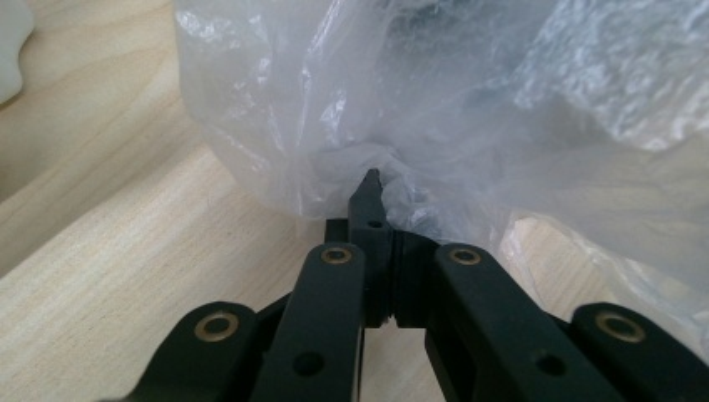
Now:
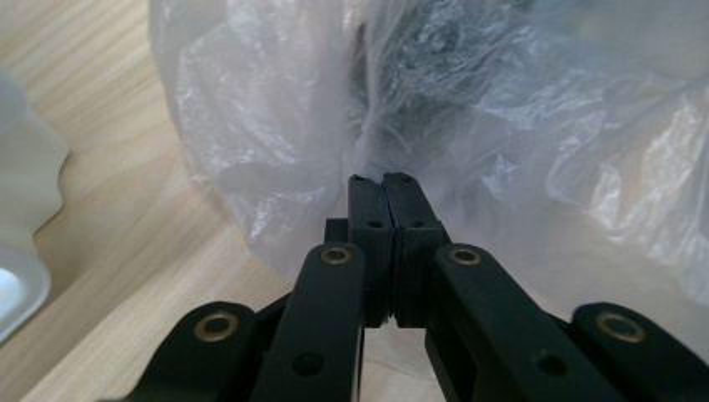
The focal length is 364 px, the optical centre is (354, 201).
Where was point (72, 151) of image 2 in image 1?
[38, 29]
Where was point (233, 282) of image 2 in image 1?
[229, 195]
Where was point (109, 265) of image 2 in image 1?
[79, 164]
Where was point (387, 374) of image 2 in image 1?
hidden
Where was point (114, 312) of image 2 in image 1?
[82, 219]
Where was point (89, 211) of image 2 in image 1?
[57, 100]
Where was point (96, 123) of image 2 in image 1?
[70, 0]
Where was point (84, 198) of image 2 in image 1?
[51, 84]
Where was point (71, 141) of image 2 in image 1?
[37, 17]
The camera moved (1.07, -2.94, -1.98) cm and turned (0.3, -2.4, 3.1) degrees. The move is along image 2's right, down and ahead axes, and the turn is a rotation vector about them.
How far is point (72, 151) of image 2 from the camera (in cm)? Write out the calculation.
Same point in image 1: (38, 29)
Lens distortion: small
Corrected for the turn = (38, 29) rotated by (-0.3, 2.4, -3.1) degrees = (56, 54)
Shift in y = 54 - 151 = -97 px
Pixels from centre = 54 - 201 = -147 px
Depth = (focal length * move down - pixels from centre * move ahead) / shift = (364 * (-2.94) - (-147) * (-1.98)) / (-97) = (-1070.16 - 291.06) / (-97) = -1361.22 / (-97) = 14.0 cm
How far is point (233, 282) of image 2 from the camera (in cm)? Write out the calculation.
Same point in image 1: (229, 195)
Lens distortion: small
Corrected for the turn = (229, 195) rotated by (-0.3, 2.4, -3.1) degrees = (246, 203)
Shift in y = 203 - 282 = -79 px
Pixels from centre = 203 - 201 = 2 px
Depth = (focal length * move down - pixels from centre * move ahead) / shift = (364 * (-2.94) - 2 * (-1.98)) / (-79) = (-1070.16 - (-3.96)) / (-79) = -1066.2 / (-79) = 13.5 cm
